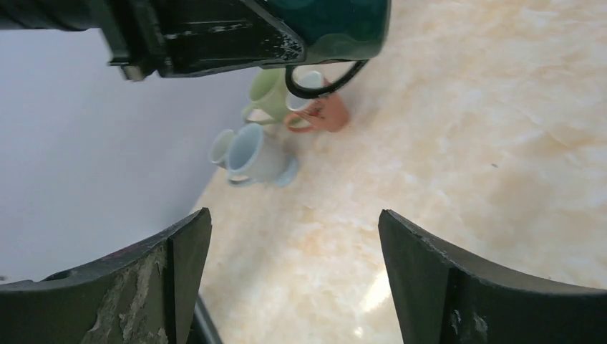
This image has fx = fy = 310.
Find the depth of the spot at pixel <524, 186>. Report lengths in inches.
Approximately 12 inches.
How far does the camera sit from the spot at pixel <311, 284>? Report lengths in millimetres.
418 millimetres from the camera.
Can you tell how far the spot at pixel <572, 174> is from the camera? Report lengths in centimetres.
Looks like 28 centimetres.
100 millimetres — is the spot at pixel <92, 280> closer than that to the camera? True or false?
True.
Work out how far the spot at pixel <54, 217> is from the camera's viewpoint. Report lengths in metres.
0.61 metres.
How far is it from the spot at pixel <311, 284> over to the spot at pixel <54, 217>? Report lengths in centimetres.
Roughly 55 centimetres.
